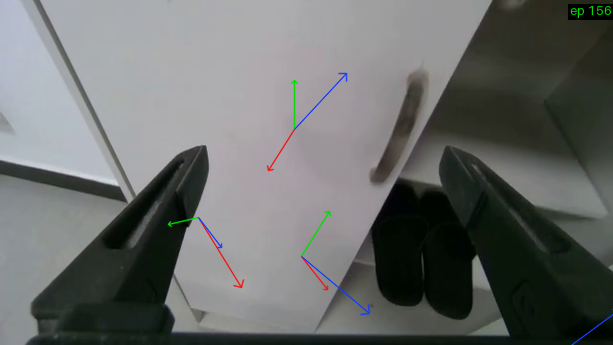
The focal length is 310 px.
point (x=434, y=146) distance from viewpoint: 14 inches
